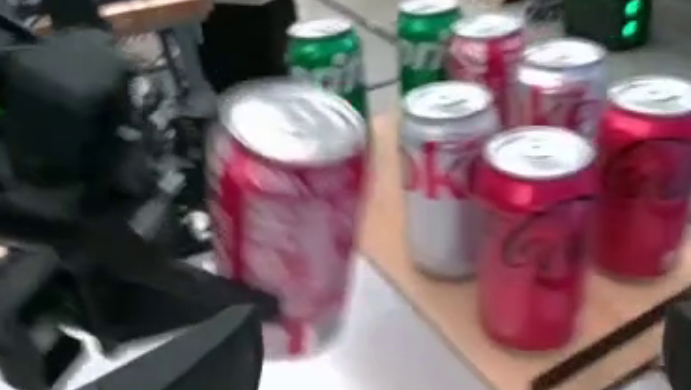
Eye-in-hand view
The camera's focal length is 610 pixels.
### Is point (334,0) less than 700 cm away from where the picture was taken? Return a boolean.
True

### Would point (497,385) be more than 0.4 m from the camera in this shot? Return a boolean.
False

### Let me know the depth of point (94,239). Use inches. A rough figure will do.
10 in or so.

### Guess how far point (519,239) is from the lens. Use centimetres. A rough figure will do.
31 cm or so.

